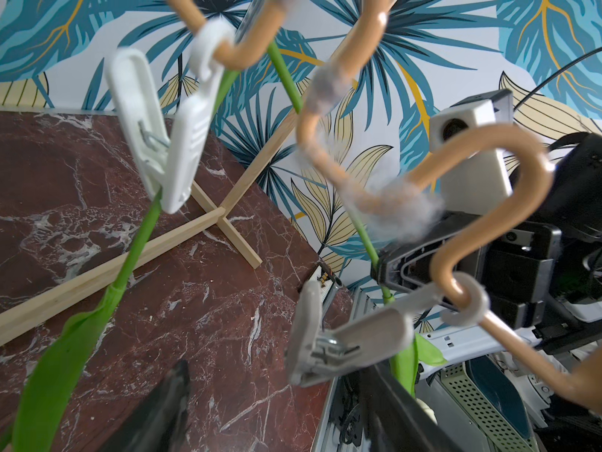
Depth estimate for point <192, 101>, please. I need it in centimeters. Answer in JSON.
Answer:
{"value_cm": 6.9}
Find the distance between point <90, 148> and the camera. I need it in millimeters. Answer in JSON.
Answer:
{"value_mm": 432}
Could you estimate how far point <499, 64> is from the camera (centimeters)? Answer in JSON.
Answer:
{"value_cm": 56.6}
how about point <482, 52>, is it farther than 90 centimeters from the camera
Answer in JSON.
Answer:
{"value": false}
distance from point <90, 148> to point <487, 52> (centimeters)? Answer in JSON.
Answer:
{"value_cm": 81.3}
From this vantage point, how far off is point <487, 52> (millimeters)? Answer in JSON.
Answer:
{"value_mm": 566}
